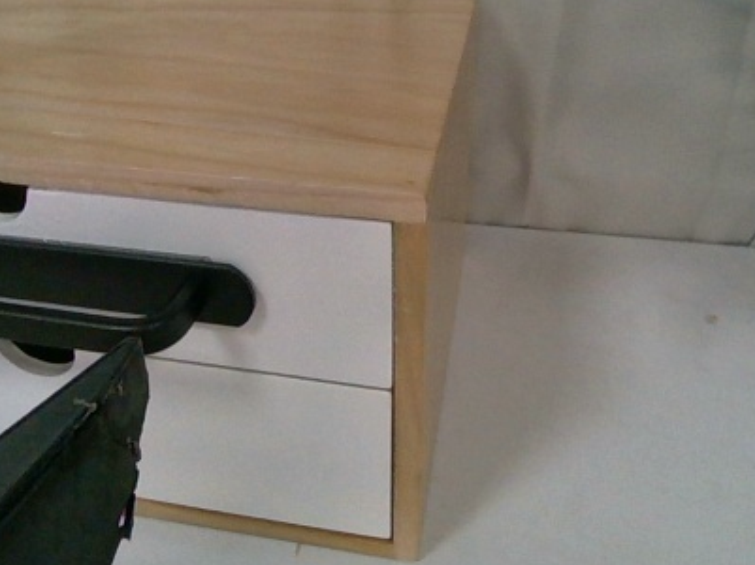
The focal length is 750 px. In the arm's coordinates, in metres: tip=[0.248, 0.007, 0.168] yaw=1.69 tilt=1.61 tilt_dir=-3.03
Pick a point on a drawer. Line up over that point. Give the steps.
Drawer: at (283, 262)
Spot straight below the gripper: below the image
Offset right in the image ≈ -0.044 m
Offset up in the image ≈ 0.152 m
Image right, in the arm's axes = (cos(yaw), sin(yaw)) = (cos(1.69), sin(1.69)) = (-0.119, 0.993)
Image up, in the arm's axes = (-sin(yaw), cos(yaw)) = (-0.993, -0.119)
Move = offset right · image right + offset up · image up = -0.044 · (-0.119, 0.993) + 0.152 · (-0.993, -0.119) = (-0.146, -0.062) m
Goal = tip + move = (0.248, 0.007) + (-0.146, -0.062) = (0.102, -0.055) m
Distance to move = √((-0.146)² + (-0.062)²) = 0.159 m
Lined up before moving (within 0.02 m)? 0.159 ≥ 0.02, so no
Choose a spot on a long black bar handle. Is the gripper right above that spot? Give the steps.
Long black bar handle: at (2, 283)
Spot straight below the gripper: below the image
Offset right in the image ≈ -0.157 m
Offset up in the image ≈ 0.163 m
Image right, in the arm's axes = (cos(yaw), sin(yaw)) = (cos(1.69), sin(1.69)) = (-0.119, 0.993)
Image up, in the arm's axes = (-sin(yaw), cos(yaw)) = (-0.993, -0.119)
Move = offset right · image right + offset up · image up = -0.157 · (-0.119, 0.993) + 0.163 · (-0.993, -0.119) = (-0.143, -0.175) m
Goal = tip + move = (0.248, 0.007) + (-0.143, -0.175) = (0.105, -0.168) m
Distance to move = √((-0.143)² + (-0.175)²) = 0.226 m
Lined up (within 0.02 m)? 0.226 ≥ 0.02, so no
